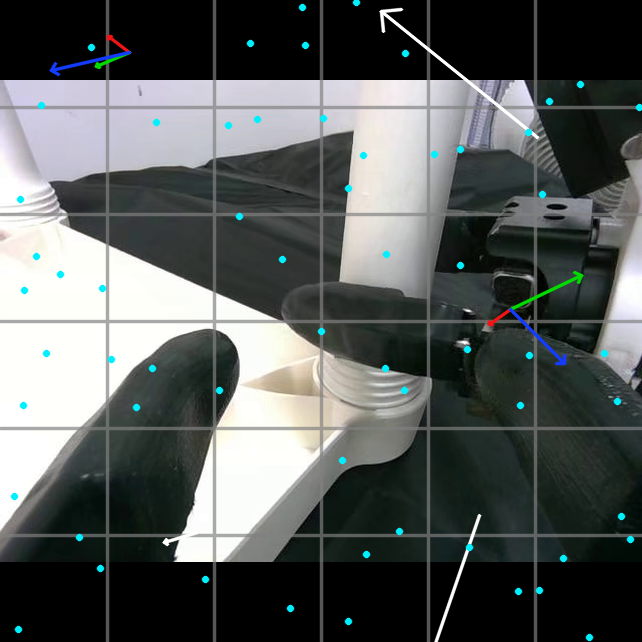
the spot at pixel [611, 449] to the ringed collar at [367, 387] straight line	120 mm.
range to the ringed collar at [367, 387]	177 mm.
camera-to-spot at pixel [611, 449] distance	59 mm.
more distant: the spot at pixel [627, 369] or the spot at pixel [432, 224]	The spot at pixel [432, 224].
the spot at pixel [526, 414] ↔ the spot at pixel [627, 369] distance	56 mm.
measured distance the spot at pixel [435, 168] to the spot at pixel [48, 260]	315 mm.
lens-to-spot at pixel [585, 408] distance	64 mm.
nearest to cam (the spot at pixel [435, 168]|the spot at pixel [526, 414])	The spot at pixel [526, 414].
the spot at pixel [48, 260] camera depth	322 mm.
